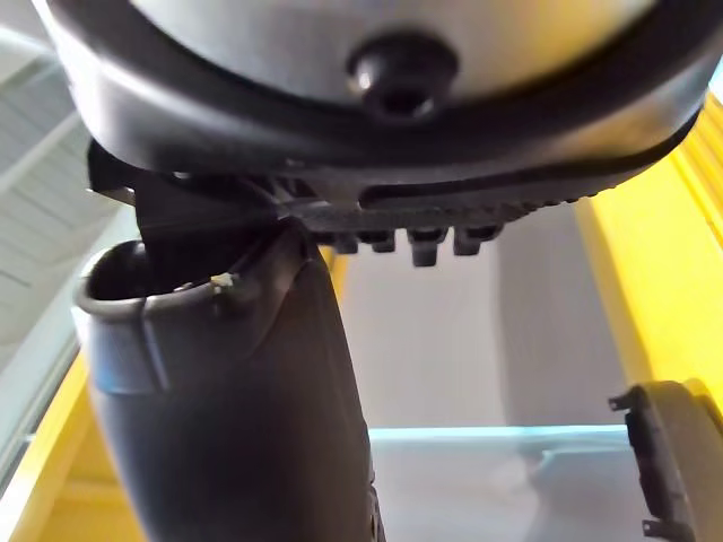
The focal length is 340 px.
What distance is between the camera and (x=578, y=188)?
67mm

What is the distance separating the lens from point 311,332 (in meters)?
0.065

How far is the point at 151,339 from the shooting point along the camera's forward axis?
50 mm

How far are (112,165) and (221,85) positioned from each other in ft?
0.093

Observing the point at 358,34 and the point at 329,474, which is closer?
the point at 358,34

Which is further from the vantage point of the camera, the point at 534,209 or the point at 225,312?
the point at 534,209

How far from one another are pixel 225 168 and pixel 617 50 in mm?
64

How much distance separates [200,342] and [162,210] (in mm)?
27

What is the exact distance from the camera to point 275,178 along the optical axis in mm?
62

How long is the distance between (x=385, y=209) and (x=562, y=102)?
3.5 centimetres

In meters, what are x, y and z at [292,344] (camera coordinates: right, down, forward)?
(-0.014, 0.012, 0.061)

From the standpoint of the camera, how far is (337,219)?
0.077 m

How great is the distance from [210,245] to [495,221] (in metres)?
0.062

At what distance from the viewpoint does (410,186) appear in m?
0.065

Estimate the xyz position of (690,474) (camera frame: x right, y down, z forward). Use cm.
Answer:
(19.2, 11.9, 20.0)

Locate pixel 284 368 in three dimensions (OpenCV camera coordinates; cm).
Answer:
(-1.5, 1.6, 6.0)

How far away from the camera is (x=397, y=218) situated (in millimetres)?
79

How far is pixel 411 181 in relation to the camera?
0.203 ft

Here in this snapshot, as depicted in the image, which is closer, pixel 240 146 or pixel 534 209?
pixel 240 146

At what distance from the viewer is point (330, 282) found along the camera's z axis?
7.5 centimetres
